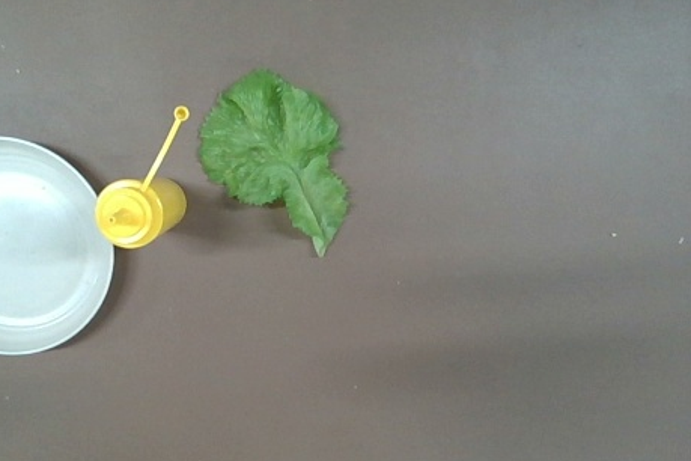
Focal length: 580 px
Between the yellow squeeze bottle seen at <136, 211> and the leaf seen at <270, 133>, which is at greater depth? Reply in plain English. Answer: Between the leaf seen at <270, 133> and the yellow squeeze bottle seen at <136, 211>, the one that lies farther from the camera is the leaf.
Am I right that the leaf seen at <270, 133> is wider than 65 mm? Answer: yes
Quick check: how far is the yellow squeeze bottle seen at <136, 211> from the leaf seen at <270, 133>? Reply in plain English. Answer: A straight line from the yellow squeeze bottle seen at <136, 211> to the leaf seen at <270, 133> would be 17.1 cm long.
